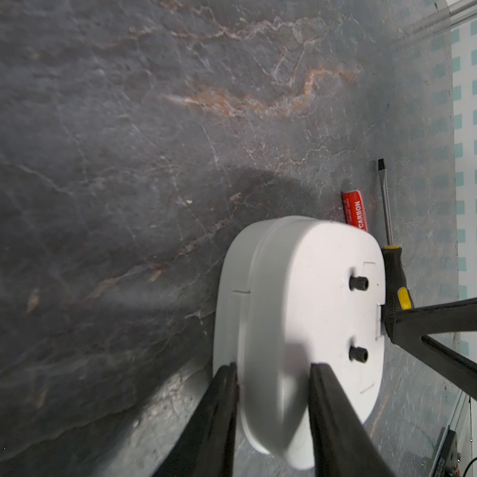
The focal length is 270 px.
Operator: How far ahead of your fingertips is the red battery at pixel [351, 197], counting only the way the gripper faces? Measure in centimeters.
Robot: 11.6 centimeters
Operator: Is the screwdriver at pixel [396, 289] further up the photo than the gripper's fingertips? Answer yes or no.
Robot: yes
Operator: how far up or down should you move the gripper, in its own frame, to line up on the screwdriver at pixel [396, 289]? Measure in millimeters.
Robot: down by 58 millimeters
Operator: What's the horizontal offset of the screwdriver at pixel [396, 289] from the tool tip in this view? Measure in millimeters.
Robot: right by 110 millimeters
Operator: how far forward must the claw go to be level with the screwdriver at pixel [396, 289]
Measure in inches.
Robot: 4.8 inches
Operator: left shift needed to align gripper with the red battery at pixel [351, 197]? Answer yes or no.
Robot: no
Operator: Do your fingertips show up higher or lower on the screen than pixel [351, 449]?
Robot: higher
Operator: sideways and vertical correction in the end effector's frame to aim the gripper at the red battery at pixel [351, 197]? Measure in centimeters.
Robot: right by 5.8 centimeters, up by 2.3 centimeters
